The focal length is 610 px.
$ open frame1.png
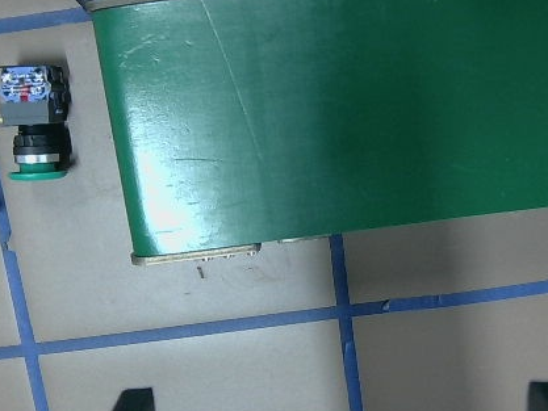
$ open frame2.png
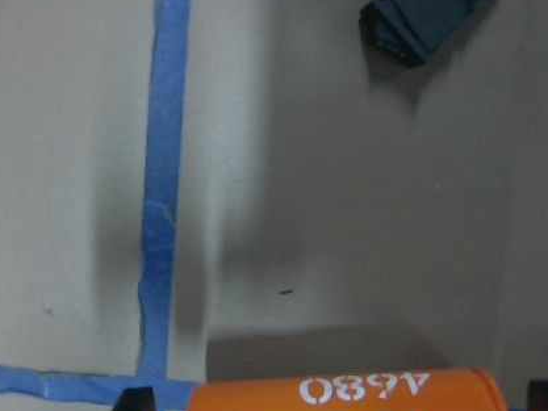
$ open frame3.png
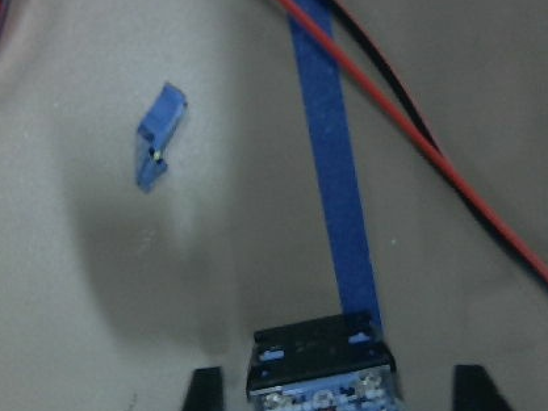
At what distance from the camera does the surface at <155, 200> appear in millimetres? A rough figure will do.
157mm.
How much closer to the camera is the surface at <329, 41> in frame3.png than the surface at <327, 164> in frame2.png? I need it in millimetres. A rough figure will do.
29mm.
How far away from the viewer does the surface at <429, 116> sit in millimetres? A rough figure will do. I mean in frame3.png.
153mm.
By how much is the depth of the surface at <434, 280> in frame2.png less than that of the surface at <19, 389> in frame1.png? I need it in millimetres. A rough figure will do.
301mm.
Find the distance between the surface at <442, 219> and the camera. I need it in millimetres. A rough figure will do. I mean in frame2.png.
176mm.
